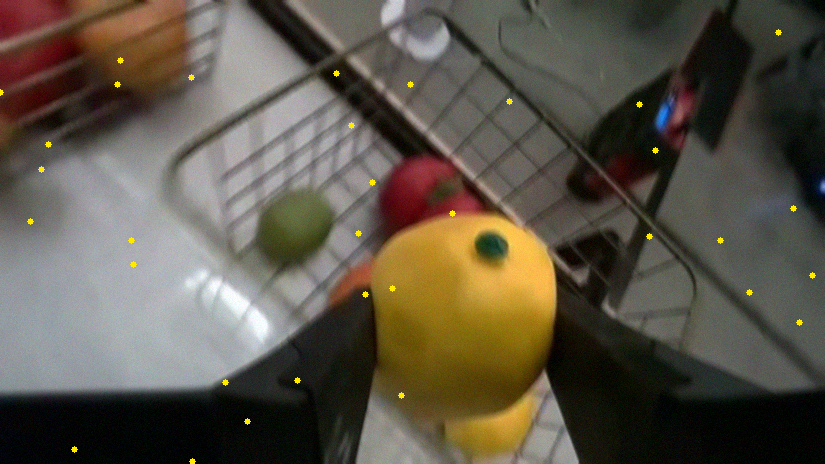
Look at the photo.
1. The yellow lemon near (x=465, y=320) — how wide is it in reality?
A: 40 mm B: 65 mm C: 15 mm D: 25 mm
A
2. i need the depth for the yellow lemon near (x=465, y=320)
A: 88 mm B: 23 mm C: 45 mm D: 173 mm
A
